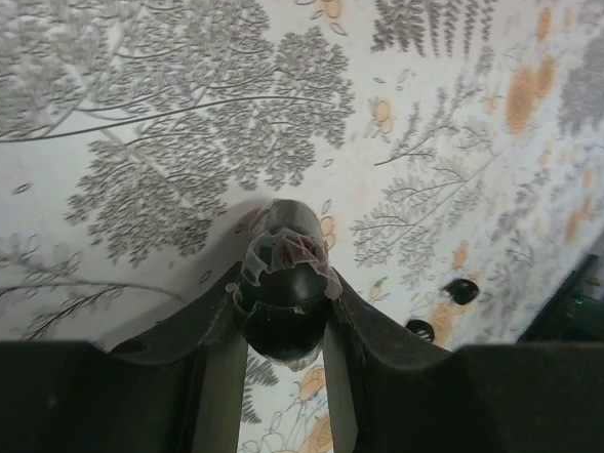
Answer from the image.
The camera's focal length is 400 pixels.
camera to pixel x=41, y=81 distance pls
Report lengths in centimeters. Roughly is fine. 10 cm
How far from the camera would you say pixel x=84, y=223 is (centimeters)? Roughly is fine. 11 cm
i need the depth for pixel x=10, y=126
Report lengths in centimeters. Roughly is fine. 10 cm
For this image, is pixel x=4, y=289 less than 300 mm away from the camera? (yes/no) yes
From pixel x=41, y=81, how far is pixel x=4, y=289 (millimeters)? 56 mm
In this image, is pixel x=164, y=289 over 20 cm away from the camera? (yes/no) no
